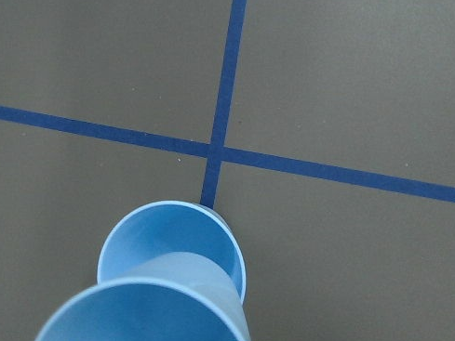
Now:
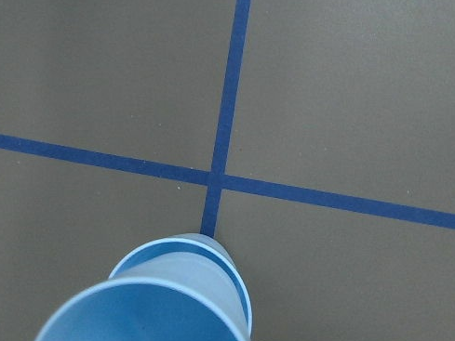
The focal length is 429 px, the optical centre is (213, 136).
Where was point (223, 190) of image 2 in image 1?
[223, 162]
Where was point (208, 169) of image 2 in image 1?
[208, 141]
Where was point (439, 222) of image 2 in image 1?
[438, 194]
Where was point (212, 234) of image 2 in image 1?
[211, 205]
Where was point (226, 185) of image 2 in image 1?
[226, 157]
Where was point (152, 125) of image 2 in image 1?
[152, 98]
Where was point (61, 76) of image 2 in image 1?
[64, 50]
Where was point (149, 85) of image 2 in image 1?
[150, 59]
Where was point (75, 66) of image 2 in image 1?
[78, 40]
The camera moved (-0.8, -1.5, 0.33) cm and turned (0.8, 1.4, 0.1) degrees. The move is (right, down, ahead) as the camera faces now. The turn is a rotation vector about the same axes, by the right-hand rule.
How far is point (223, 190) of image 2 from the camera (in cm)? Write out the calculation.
Match in image 1: (223, 162)
Lens distortion: small
Without the rotation = (223, 162) rotated by (-0.8, -1.4, -0.1) degrees = (213, 168)
Disparity in y = 168 - 190 = -22 px
Pixels from centre = 168 - 136 = 32 px
Depth = (focal length · move down - pixels from centre · move ahead) / disparity = (429 · (-1.5) - 32 · 0.33) / (-22) = (-643.5 - 10.56) / (-22) = -654.06 / (-22) = 29.7 cm
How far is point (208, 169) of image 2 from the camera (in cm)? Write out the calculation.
Match in image 1: (208, 141)
Lens distortion: small
Without the rotation = (208, 141) rotated by (-0.8, -1.4, -0.1) degrees = (198, 147)
Disparity in y = 147 - 169 = -22 px
Pixels from centre = 147 - 136 = 11 px
Depth = (focal length · move down - pixels from centre · move ahead) / disparity = (429 · (-1.5) - 11 · 0.33) / (-22) = (-643.5 - 3.63) / (-22) = -647.13 / (-22) = 29.4 cm
